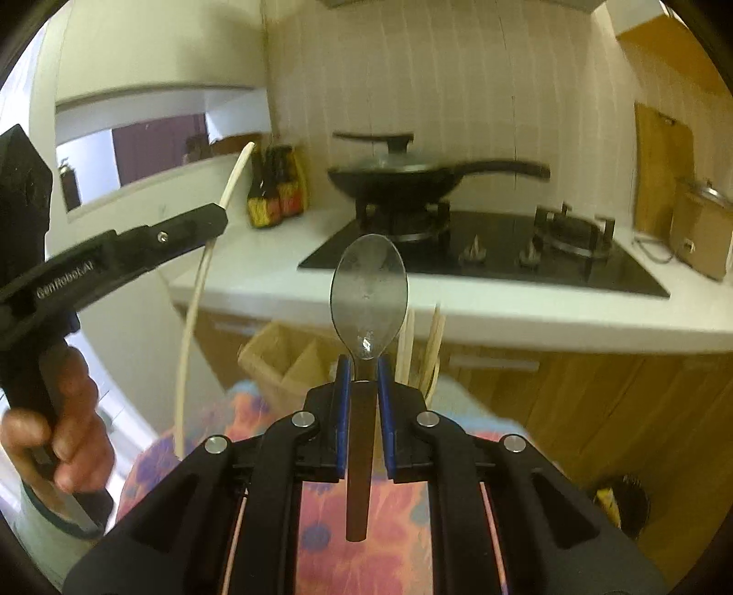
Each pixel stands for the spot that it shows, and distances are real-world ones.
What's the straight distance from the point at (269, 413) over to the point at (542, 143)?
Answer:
95.9 cm.
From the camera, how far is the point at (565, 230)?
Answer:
49.2 cm.
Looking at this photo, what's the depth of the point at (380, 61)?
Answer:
64.4 cm.
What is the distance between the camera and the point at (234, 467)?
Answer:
6.0 cm.
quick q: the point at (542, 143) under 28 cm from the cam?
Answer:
No.
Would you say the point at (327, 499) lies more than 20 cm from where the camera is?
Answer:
Yes.
